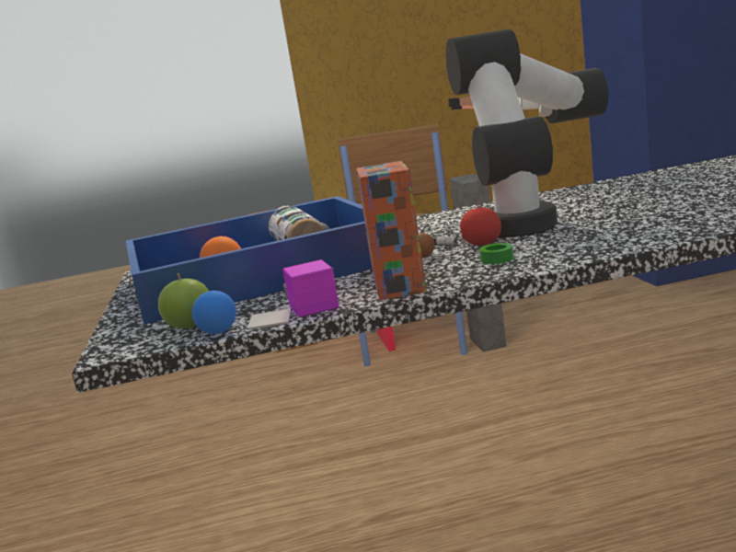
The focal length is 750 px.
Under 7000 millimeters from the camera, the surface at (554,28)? Yes
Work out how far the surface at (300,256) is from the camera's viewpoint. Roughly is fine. Around 1134 millimeters
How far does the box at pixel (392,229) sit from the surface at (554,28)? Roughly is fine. Around 3805 millimeters
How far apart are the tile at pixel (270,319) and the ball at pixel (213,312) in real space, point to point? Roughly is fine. Around 80 millimeters
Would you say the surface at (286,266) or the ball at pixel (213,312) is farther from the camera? The surface at (286,266)
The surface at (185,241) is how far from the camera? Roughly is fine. Around 1359 millimeters
